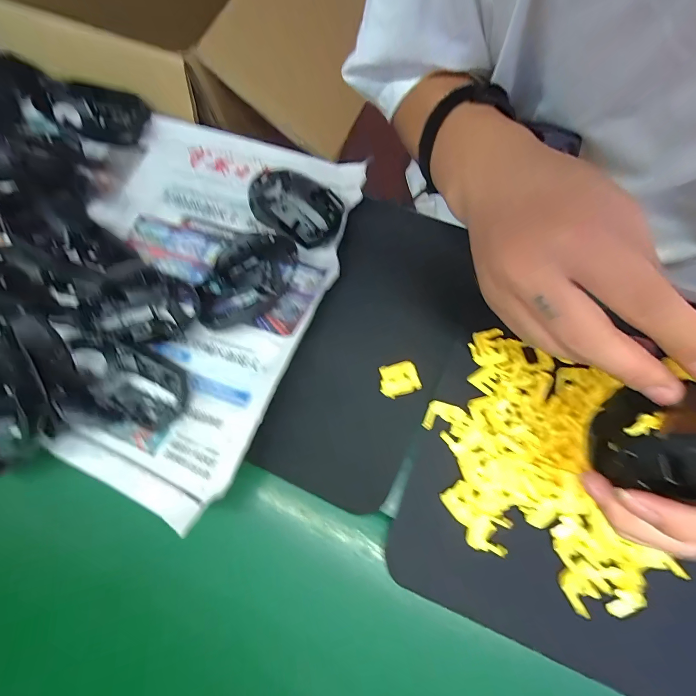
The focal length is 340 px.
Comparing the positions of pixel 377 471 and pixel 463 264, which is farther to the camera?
pixel 463 264

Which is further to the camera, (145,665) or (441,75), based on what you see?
(145,665)

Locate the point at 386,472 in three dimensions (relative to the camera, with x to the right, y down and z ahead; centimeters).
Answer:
(3.5, 11.3, 31.4)

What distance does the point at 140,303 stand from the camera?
0.34m

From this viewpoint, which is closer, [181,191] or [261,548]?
[181,191]

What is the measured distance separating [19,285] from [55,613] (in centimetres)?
33.1

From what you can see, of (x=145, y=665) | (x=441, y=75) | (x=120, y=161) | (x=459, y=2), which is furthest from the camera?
(x=120, y=161)

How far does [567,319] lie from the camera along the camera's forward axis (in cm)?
15.6

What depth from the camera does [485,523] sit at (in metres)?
0.27

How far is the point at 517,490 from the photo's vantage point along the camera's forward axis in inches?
10.78

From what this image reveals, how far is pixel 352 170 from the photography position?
386mm

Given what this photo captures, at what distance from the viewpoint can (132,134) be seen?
1.331ft

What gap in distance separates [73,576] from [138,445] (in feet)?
0.59

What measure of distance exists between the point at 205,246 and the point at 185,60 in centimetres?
18.9

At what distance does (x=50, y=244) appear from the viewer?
34.3 centimetres

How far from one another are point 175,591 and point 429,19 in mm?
563

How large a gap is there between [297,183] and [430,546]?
362mm

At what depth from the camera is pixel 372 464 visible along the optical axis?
0.32 metres

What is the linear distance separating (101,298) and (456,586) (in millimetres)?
409

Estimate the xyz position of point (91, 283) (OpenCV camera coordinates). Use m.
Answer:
(-0.244, -0.061, 0.327)

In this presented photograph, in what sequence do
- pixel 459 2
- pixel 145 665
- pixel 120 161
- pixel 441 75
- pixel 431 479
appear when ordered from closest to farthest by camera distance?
pixel 459 2 < pixel 441 75 < pixel 431 479 < pixel 145 665 < pixel 120 161

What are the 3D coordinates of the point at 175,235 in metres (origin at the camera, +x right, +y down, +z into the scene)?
(-0.188, -0.123, 0.375)

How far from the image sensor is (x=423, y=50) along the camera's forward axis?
23.7 centimetres
